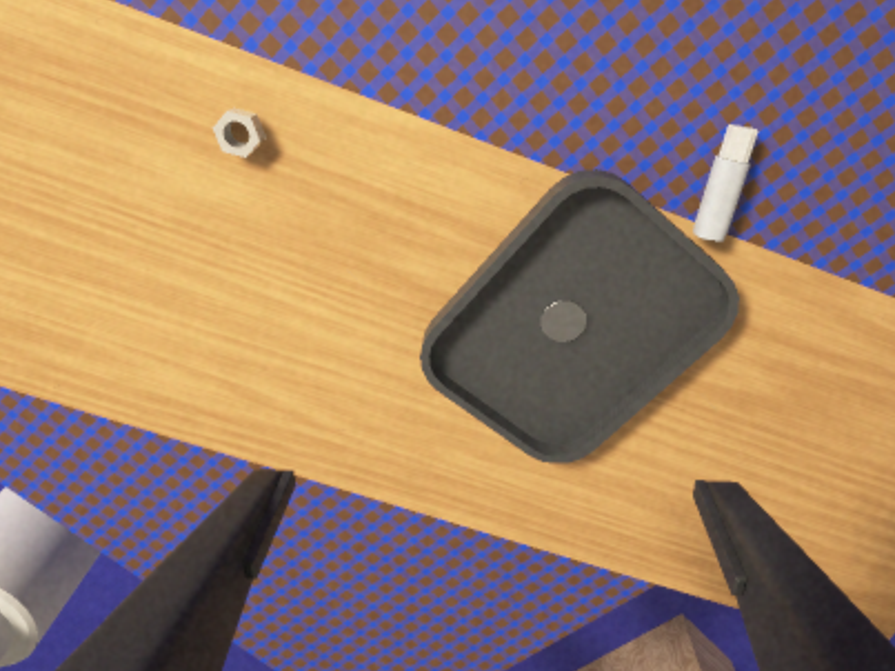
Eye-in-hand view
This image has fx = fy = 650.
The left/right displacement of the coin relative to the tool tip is 3.7 cm to the right.
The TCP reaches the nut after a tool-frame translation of 12.6 cm to the left, 3.2 cm up and 20.0 cm forward.
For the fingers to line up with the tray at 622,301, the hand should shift 6.8 cm to the right.
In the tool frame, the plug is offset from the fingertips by 10.7 cm to the right, 1.5 cm up and 19.6 cm forward.
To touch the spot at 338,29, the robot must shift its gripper 7.2 cm to the left, 8.1 cm up and 20.7 cm forward.
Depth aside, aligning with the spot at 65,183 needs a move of 21.6 cm to the left and 1.0 cm up.
